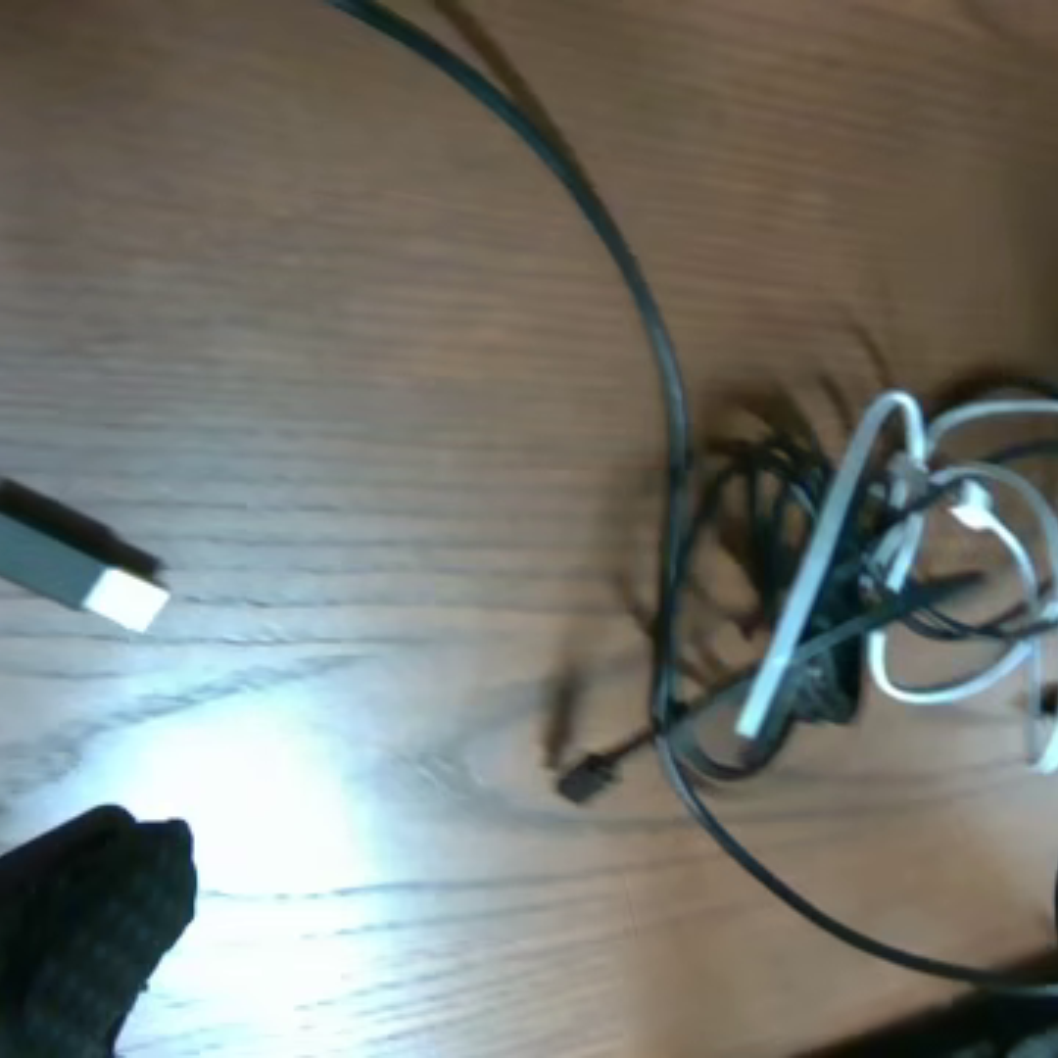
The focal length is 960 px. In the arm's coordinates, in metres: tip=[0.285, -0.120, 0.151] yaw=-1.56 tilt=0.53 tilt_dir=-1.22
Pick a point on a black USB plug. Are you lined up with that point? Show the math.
Black USB plug: at (39, 542)
Where the gripper would land: (304, 497)
Error right in the image ≈ -0.057 m
Error up in the image ≈ -0.003 m
Image right, in the arm's axes = (cos(yaw), sin(yaw)) = (cos(-1.56), sin(-1.56)) = (0.011, -1.000)
Image up, in the arm's axes = (-sin(yaw), cos(yaw)) = (1.000, 0.011)
Move = error right · image right + error up · image up = -0.057 · (0.011, -1.000) + (-0.003) · (1.000, 0.011) = (-0.004, 0.057) m
Target = tip + move = (0.285, -0.120) + (-0.004, 0.057) = (0.281, -0.063) m
Length of the move = √((-0.004)² + 0.057²) = 0.057 m
Lined up (within 0.02 m)? 0.057 ≥ 0.02, so no
